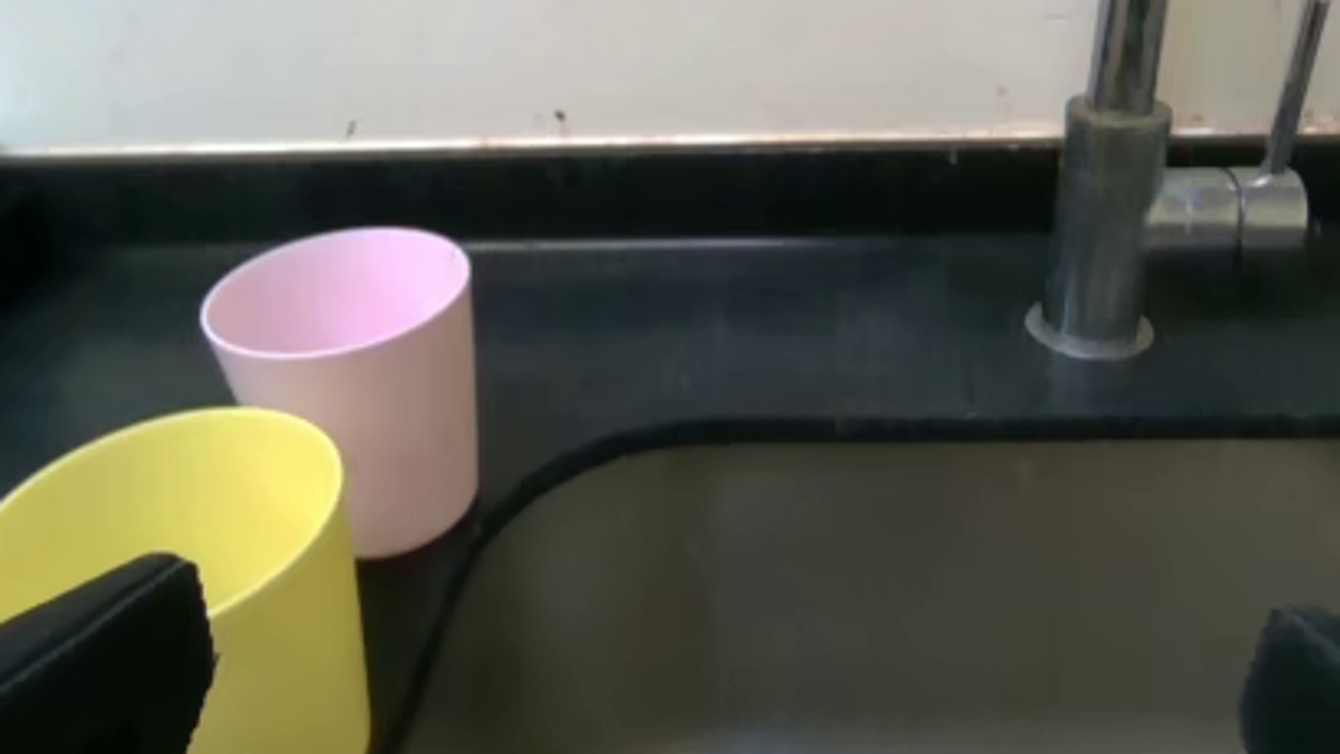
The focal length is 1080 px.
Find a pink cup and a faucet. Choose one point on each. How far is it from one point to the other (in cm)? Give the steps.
Pink cup: at (332, 319), depth ≈ 33.9 cm
Faucet: at (1135, 204), depth ≈ 37.1 cm
Difference across the image ≈ 26.9 cm
Depth difference = 37.1 − 33.9 = 3.2 cm
Distance = √(difference across the image² + depth difference²) = √(26.9² + 3.2²) = 27.1 cm
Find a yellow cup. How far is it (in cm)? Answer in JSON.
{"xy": [211, 483], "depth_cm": 26.7}
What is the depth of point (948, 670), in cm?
35.1
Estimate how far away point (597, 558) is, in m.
0.35
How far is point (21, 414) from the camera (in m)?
0.40
